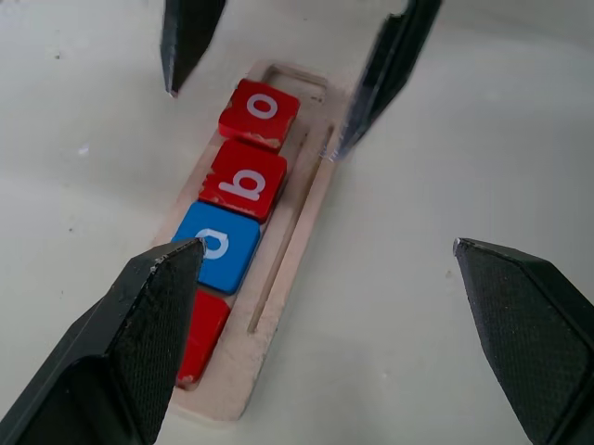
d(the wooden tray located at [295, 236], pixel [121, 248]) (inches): 3
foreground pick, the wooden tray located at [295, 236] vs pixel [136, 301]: pixel [136, 301]
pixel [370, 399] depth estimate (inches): 5
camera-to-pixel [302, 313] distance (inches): 6
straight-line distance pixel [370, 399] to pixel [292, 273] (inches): 2
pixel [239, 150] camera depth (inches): 6
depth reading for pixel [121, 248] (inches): 6
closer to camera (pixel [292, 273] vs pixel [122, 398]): pixel [122, 398]
